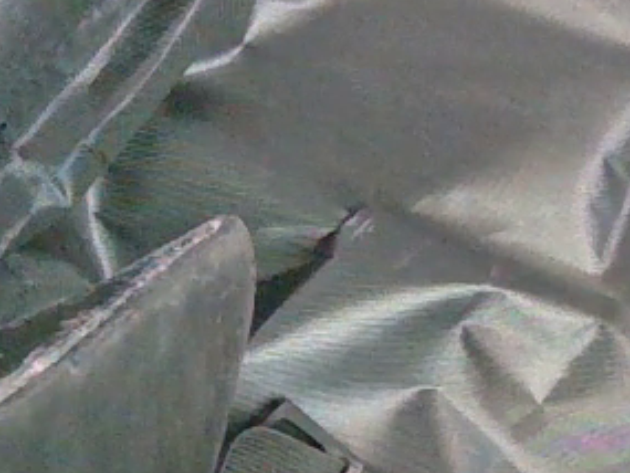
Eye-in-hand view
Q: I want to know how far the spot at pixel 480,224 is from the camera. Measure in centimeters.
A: About 31.6 cm
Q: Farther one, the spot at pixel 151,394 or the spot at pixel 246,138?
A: The spot at pixel 246,138
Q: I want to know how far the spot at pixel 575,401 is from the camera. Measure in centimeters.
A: About 29.6 cm
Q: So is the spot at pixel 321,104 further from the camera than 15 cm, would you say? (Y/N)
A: Y
